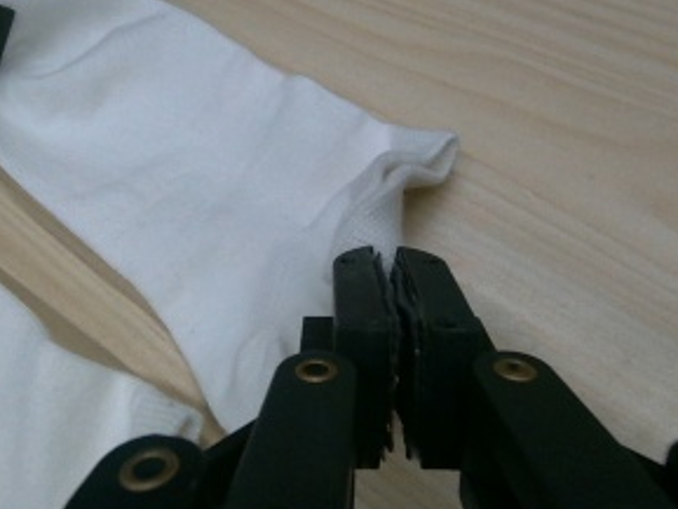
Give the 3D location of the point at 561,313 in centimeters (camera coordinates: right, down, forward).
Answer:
(5.4, 1.4, 12.4)

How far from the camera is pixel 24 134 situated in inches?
6.44

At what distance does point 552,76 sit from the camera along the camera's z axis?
0.16 metres

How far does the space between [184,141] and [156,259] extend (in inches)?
1.79

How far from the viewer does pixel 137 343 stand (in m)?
0.13

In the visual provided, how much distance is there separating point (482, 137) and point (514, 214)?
27mm

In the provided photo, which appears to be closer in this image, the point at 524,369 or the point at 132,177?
the point at 524,369

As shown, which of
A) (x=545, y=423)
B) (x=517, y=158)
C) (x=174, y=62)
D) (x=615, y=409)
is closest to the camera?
(x=545, y=423)

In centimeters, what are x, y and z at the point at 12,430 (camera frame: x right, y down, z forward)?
(-7.9, 4.3, 12.2)

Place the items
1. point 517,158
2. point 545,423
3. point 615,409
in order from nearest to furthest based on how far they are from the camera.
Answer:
point 545,423 < point 615,409 < point 517,158

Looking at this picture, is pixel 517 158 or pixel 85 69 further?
pixel 85 69

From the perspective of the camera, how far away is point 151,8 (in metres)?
0.17

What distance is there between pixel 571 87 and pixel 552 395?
0.12m

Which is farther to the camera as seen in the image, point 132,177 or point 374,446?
point 132,177

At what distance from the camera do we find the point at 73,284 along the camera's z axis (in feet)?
0.47

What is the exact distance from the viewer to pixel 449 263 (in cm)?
13.3

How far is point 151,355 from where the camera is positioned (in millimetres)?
130

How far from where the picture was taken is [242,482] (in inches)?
2.08

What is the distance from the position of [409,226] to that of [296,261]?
3.2 centimetres

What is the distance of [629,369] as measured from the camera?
116 mm

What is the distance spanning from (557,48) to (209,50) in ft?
0.37

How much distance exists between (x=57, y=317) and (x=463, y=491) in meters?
0.12

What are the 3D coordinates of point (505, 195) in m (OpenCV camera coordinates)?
(0.046, -0.016, 0.140)
